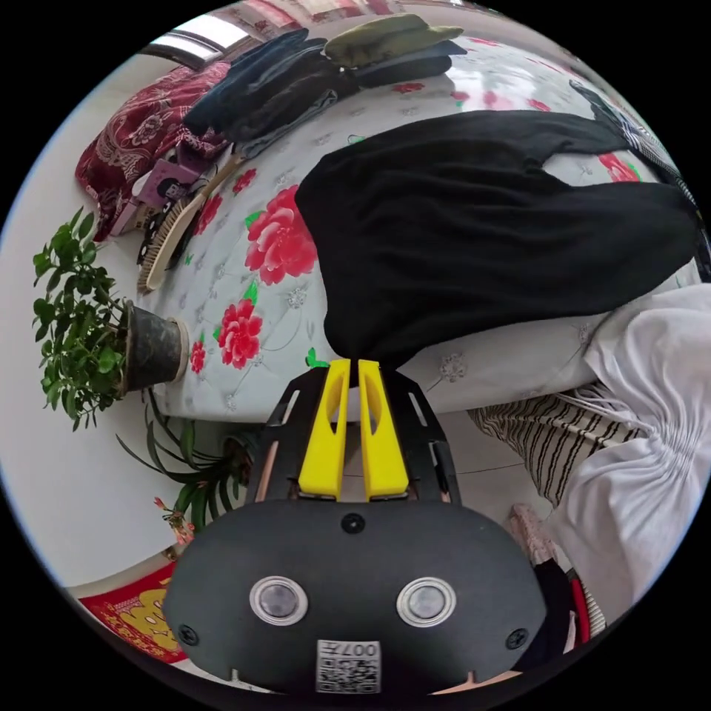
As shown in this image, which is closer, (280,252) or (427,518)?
(427,518)

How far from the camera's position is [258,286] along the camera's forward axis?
0.364 m

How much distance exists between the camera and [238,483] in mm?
762

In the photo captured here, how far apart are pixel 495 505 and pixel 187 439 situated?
1.648m

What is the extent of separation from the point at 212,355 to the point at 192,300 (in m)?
0.200

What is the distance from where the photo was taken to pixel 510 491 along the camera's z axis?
3.058ft

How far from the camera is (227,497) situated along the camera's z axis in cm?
71.1

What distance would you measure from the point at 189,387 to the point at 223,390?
0.586 feet

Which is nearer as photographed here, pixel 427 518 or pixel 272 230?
pixel 427 518

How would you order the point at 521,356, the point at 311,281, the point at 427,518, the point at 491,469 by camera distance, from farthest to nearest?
the point at 491,469
the point at 311,281
the point at 521,356
the point at 427,518

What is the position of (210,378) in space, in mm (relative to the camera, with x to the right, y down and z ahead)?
(-348, 43, 419)

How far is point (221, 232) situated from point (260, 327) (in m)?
0.322

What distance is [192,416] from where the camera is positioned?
0.479 m

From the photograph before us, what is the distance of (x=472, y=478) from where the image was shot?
1.021 m

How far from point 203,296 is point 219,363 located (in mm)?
197

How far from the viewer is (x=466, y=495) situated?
3.345 feet

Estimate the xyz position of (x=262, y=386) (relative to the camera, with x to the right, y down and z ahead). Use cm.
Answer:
(-17.5, 4.7, 35.8)

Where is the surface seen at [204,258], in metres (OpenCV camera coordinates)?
(-0.423, -0.279, 0.439)

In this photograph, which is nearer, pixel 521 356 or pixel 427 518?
pixel 427 518

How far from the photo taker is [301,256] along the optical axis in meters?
0.328

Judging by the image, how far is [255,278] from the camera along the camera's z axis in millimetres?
366

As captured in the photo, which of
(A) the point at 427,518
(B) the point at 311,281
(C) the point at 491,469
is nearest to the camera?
(A) the point at 427,518

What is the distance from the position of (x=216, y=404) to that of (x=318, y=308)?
0.340 metres
